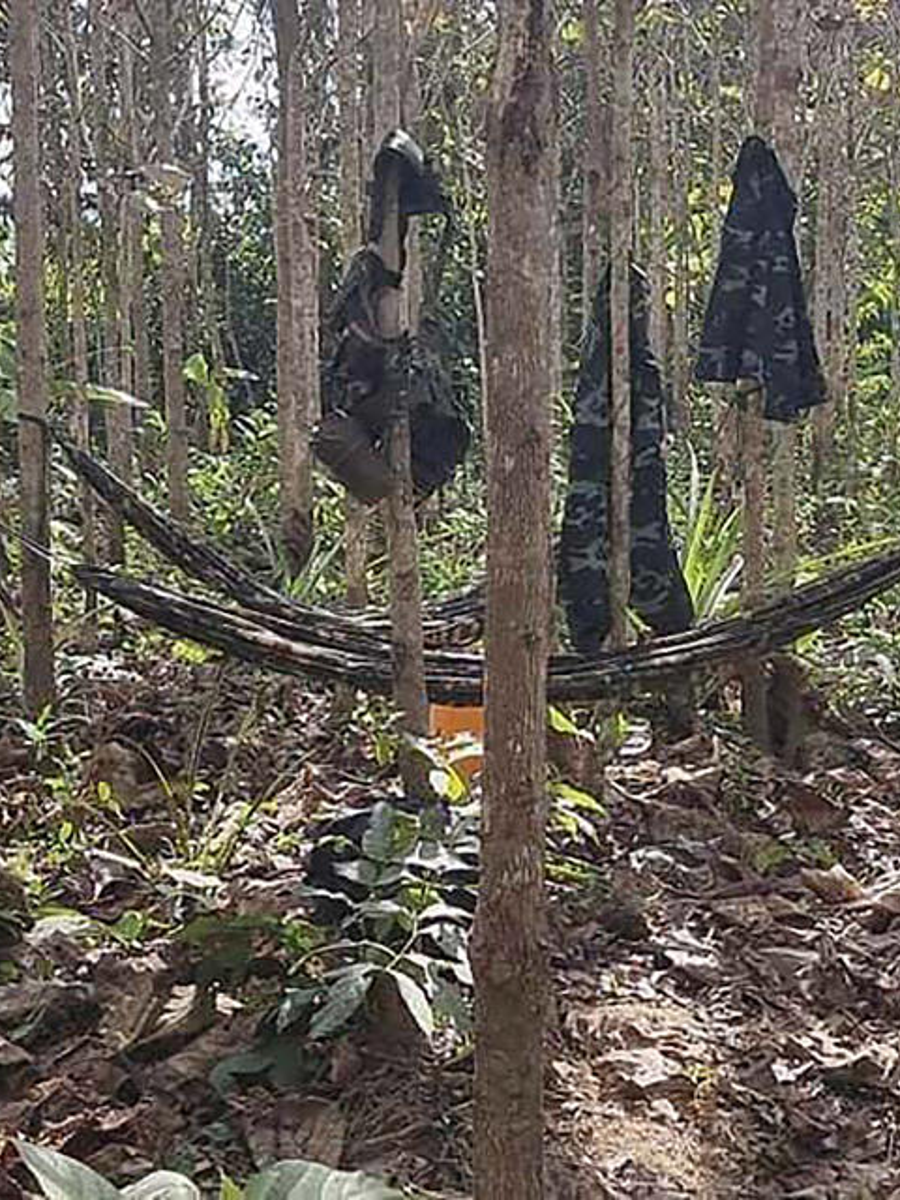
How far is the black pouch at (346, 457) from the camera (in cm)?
431.2
